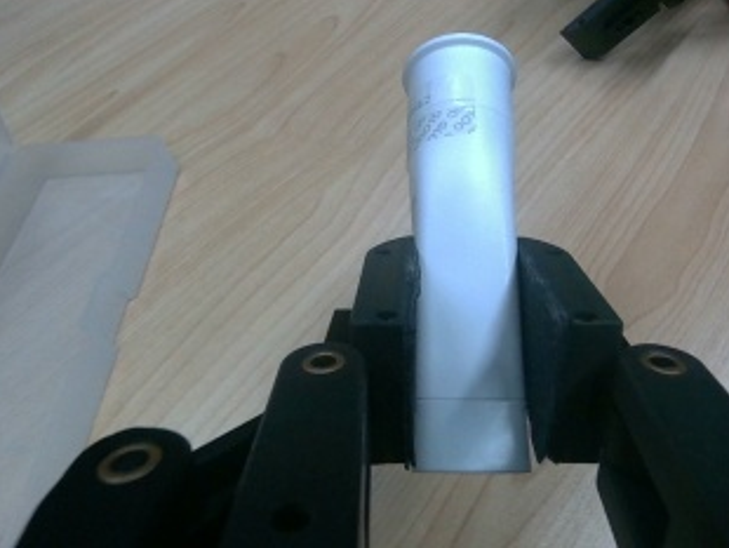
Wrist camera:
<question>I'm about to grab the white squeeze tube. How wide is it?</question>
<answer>18 mm</answer>
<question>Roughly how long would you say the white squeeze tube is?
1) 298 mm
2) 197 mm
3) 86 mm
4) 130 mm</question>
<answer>3)</answer>
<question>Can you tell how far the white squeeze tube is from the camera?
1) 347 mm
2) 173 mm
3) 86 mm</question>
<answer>3)</answer>
